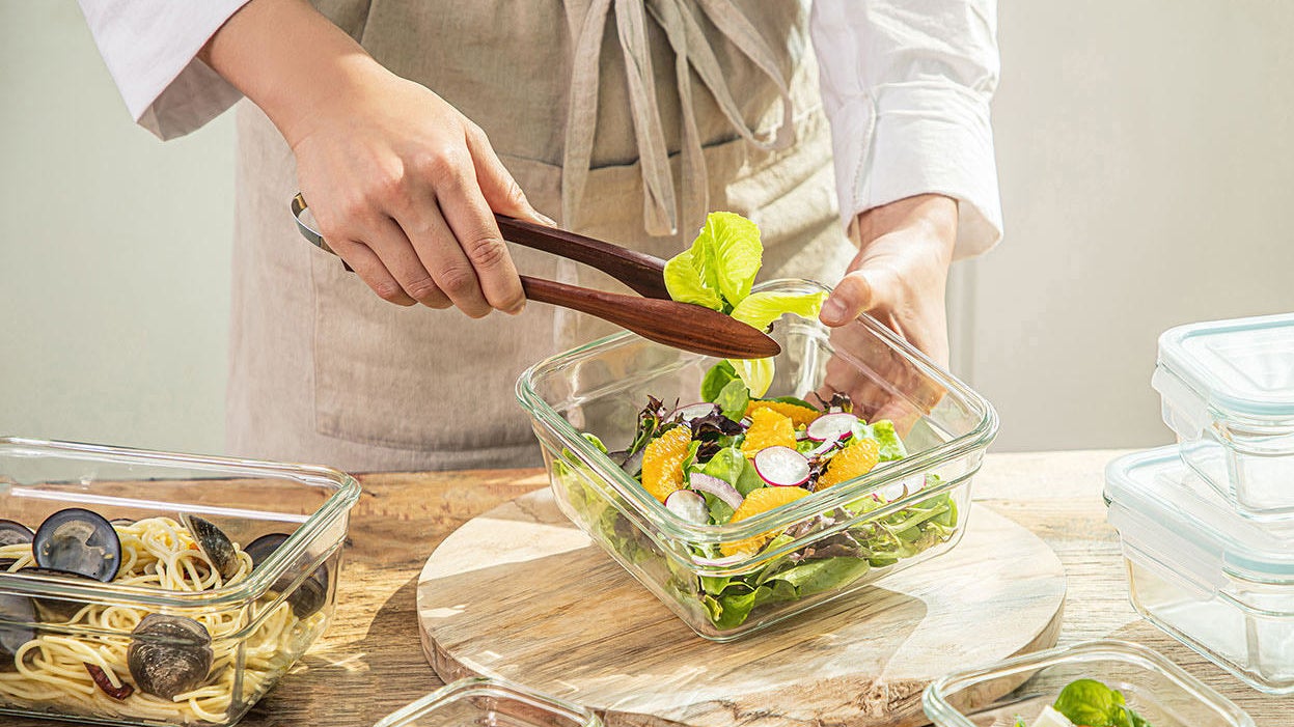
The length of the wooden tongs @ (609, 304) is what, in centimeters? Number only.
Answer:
26.8
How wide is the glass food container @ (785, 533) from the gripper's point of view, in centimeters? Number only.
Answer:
22.7
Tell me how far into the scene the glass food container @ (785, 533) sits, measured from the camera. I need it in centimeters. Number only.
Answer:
113.9
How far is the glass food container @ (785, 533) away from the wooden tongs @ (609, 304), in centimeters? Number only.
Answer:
15.3
